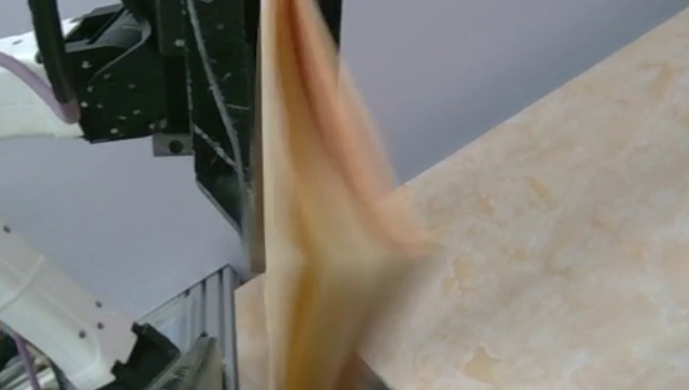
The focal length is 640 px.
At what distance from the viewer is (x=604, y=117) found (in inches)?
27.58

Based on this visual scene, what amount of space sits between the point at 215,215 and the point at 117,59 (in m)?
0.54

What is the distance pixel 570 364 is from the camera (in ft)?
1.60

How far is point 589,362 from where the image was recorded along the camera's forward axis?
0.48 meters

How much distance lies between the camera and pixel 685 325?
0.46 metres

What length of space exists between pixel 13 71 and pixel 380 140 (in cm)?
55.0

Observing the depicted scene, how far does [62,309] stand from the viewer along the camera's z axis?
20.02 inches

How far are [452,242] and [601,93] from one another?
240mm

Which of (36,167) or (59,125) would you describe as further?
(36,167)

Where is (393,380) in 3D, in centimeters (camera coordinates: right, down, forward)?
(4.4, 16.7, 56.6)

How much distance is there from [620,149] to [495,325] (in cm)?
22.8

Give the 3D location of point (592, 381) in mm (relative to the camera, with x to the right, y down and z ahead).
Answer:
(179, 136, 466)

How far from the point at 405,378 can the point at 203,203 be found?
0.41m

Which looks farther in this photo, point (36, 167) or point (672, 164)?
point (36, 167)

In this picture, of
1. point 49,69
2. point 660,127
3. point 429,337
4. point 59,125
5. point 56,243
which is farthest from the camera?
point 56,243

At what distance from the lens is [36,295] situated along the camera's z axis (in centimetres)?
49.6

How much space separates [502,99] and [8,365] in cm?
90.1

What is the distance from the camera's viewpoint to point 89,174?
2.637 ft

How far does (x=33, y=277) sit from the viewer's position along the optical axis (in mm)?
499

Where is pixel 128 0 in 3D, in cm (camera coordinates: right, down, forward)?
(-10.8, -9.7, 32.0)

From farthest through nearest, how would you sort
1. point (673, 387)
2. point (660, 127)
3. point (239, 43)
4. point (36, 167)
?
1. point (36, 167)
2. point (660, 127)
3. point (673, 387)
4. point (239, 43)

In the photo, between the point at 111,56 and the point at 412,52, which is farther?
the point at 412,52

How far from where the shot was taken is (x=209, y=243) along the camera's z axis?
87.9 centimetres
